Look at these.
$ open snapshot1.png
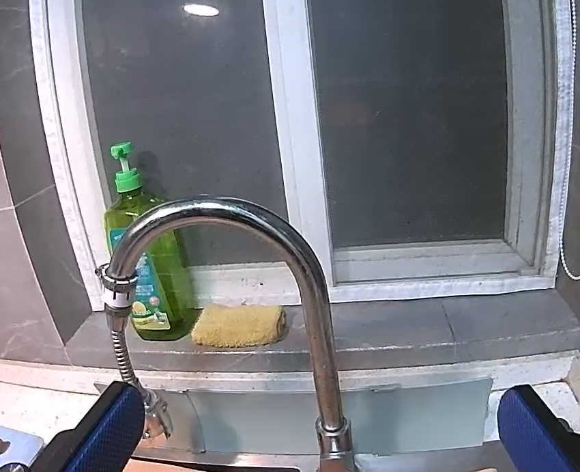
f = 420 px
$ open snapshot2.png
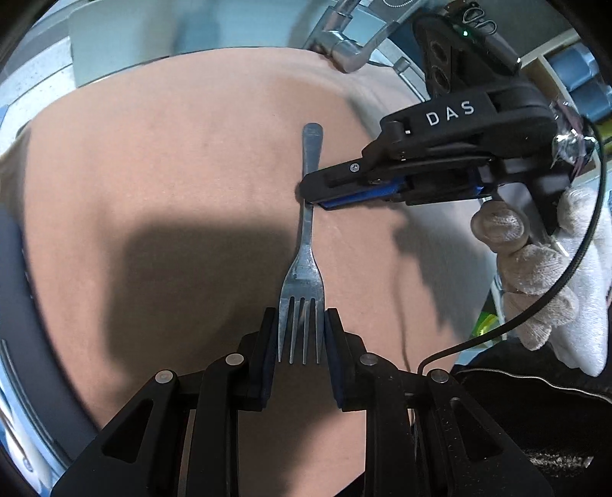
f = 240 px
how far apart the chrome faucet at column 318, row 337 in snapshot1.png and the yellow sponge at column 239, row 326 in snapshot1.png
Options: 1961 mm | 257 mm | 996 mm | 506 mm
257 mm
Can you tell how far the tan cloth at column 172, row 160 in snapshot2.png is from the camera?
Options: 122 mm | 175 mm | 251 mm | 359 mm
122 mm
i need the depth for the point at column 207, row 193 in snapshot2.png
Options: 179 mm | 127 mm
127 mm
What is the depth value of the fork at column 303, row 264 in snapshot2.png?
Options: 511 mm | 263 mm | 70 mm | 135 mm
135 mm
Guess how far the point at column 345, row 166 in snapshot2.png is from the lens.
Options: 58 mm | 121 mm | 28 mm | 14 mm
121 mm
